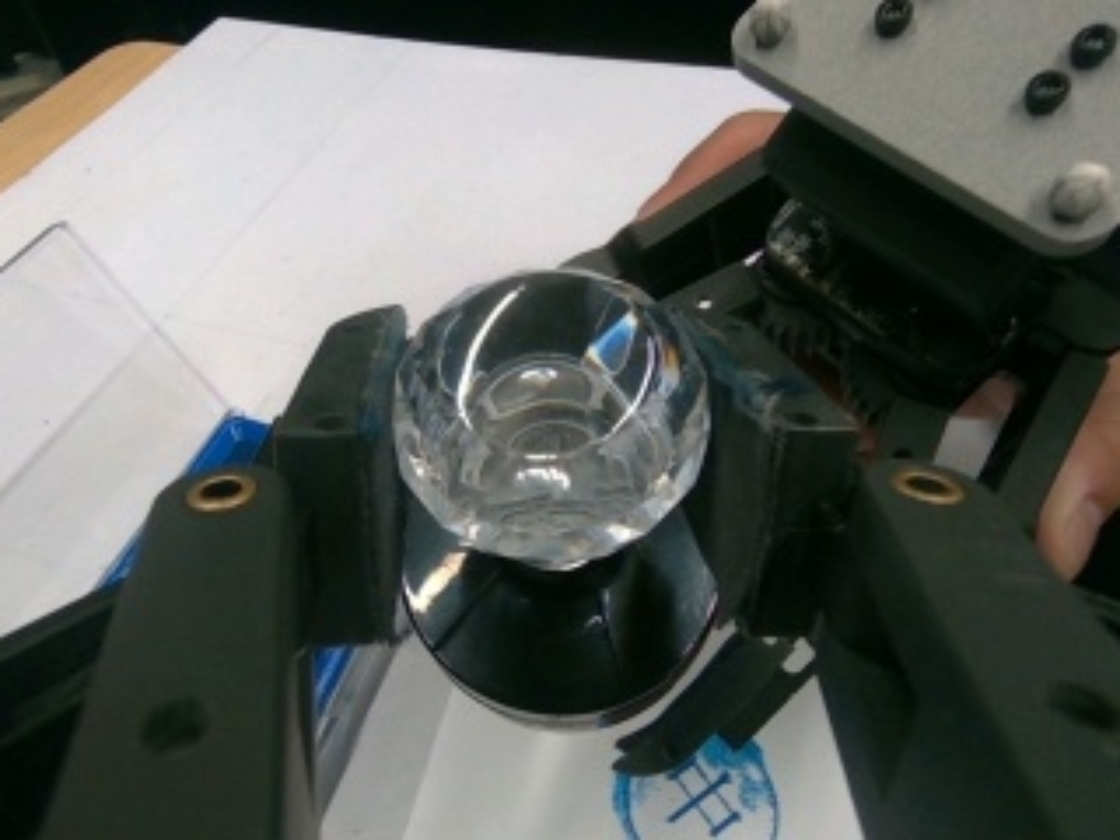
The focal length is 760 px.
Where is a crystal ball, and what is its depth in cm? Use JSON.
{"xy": [551, 383], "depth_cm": 9.1}
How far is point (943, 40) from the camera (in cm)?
9.8
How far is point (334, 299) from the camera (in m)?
0.337
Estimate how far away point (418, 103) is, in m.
0.450
